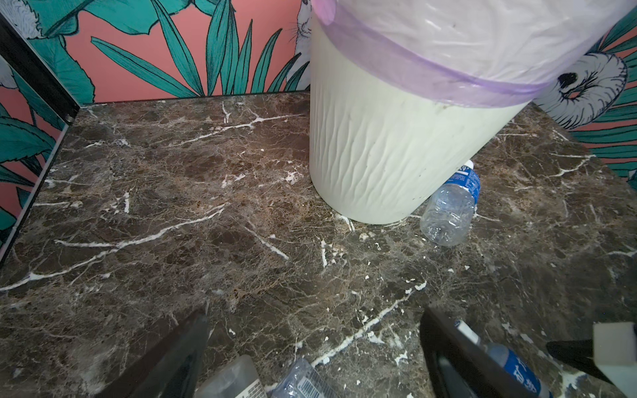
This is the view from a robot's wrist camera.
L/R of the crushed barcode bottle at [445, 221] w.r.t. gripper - Right.
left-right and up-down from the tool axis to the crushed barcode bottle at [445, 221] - 197 mm right and 93 mm down.
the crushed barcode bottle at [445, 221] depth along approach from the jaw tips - 207 mm.
